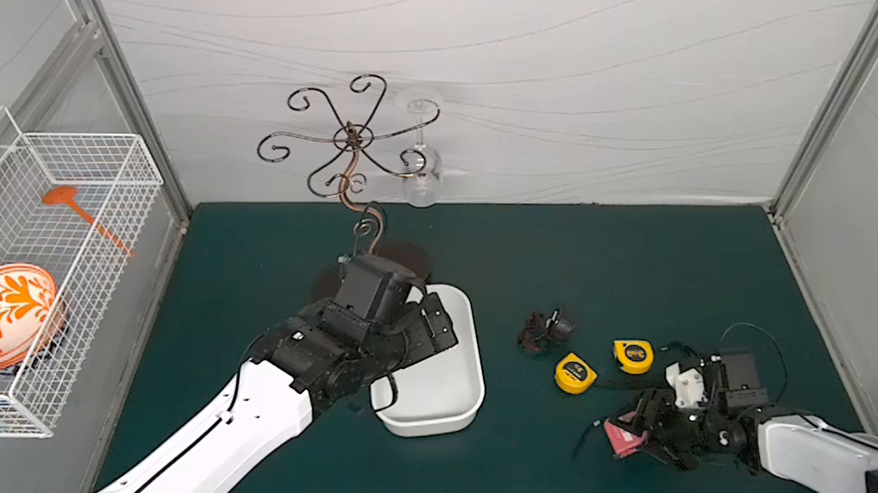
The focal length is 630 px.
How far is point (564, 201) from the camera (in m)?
1.270
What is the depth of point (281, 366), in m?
0.529
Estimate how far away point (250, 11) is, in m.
0.955
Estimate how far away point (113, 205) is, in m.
0.707
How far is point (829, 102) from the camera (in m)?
1.083
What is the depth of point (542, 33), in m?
0.994
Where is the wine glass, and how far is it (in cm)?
(423, 178), 98.1 cm
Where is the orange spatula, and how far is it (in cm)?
(64, 195), 80.0 cm
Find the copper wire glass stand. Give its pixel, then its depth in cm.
(356, 141), 88.3 cm
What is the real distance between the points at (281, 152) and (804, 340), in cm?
90.2
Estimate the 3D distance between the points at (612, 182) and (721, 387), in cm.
55.7
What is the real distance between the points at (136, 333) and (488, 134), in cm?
71.3
